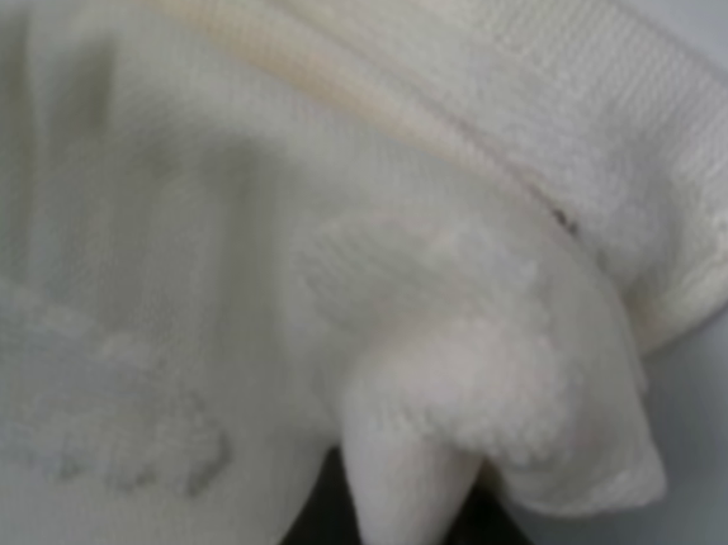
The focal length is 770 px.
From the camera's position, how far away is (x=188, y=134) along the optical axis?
0.109 m

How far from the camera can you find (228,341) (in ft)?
0.393

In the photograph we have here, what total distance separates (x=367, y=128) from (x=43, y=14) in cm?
5.0

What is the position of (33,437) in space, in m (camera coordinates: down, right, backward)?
(0.027, -0.053, -0.127)

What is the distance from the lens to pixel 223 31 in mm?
108

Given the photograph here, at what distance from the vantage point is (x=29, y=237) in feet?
0.398

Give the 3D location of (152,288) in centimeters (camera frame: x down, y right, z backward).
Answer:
(0.2, -3.3, -12.0)

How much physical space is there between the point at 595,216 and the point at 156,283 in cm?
6.6

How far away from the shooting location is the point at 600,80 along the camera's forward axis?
99 mm

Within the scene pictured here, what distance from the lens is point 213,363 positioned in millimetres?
121

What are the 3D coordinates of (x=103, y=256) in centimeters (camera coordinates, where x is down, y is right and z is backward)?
(-0.2, -4.0, -12.0)

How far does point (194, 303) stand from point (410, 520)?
0.181 feet

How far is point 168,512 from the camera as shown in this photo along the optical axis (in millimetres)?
126

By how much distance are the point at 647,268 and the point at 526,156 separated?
2.2cm

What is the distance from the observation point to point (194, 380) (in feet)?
0.401

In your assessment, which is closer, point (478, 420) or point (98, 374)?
point (478, 420)

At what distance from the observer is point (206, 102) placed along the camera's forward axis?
106 millimetres

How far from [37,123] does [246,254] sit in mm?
37

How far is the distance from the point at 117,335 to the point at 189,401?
0.015 m
